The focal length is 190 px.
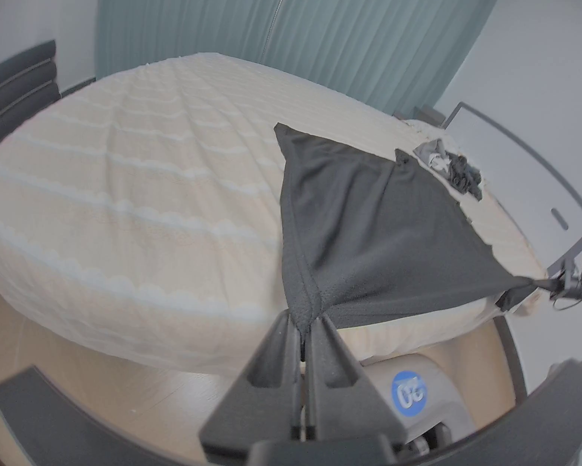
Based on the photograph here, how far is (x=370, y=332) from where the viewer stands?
19.3 centimetres

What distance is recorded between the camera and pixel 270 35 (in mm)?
1020

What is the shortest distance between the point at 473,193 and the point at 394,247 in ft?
2.873

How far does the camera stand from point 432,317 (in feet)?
0.733

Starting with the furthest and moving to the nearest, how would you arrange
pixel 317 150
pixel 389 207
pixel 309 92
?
pixel 309 92 > pixel 317 150 > pixel 389 207

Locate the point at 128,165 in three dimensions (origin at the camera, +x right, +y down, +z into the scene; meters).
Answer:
(-0.205, -0.079, 0.193)

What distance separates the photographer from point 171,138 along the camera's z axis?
249 mm

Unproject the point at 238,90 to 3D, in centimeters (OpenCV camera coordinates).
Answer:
(-16.3, -42.0, 47.9)

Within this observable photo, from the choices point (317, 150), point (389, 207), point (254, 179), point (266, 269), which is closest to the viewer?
point (266, 269)

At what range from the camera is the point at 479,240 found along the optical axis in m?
0.384

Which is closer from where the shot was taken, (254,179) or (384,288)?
(384,288)

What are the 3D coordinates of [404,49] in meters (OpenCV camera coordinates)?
(0.952, -1.530, 1.033)

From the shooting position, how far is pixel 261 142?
12.58 inches

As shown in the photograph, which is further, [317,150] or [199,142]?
[317,150]

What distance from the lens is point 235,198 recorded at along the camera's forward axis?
22.4 cm

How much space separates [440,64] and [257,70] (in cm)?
172.7

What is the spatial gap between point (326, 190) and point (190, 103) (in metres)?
0.360

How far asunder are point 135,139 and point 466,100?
2.245 m

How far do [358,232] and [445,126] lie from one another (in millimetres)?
1943

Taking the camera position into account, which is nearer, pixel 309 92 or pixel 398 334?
pixel 398 334

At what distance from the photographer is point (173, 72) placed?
456mm

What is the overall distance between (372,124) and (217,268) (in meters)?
0.919

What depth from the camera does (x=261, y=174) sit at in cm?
26.1
